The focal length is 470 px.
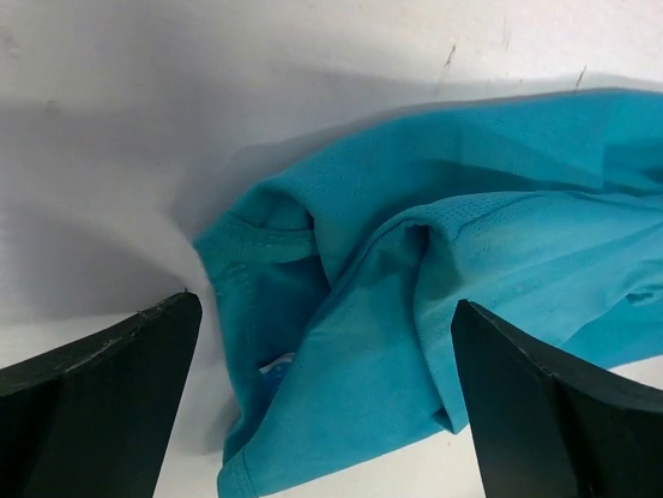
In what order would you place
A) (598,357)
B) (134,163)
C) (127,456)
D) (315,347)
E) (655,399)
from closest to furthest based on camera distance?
(655,399) < (127,456) < (134,163) < (315,347) < (598,357)

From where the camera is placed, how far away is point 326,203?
12.9 centimetres

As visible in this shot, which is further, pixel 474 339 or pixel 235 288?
pixel 235 288

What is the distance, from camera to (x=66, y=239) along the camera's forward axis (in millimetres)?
127

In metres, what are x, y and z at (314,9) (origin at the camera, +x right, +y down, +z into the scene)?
(-0.004, -0.063, 0.123)

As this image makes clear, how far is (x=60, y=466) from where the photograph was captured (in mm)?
79

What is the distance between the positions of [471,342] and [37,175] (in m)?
0.12

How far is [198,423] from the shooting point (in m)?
0.19

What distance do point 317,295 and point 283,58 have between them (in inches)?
3.11

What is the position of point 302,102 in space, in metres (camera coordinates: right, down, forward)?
(-0.008, -0.042, 0.135)

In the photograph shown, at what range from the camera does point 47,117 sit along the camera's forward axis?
0.364ft

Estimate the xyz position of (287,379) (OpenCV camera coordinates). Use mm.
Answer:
(-15, 44, 159)

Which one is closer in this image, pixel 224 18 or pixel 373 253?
pixel 224 18

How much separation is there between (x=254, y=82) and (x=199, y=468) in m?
0.16

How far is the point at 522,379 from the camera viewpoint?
9.1 centimetres

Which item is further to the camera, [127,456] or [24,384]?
[127,456]

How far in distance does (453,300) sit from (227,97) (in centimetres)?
9.5

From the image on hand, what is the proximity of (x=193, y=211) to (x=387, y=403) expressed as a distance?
113mm

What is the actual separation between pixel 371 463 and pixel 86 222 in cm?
20.9

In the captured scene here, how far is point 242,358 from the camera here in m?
0.17

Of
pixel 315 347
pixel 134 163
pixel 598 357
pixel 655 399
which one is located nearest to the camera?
pixel 655 399

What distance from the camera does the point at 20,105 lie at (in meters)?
0.11

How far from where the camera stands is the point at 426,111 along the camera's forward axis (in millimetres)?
155
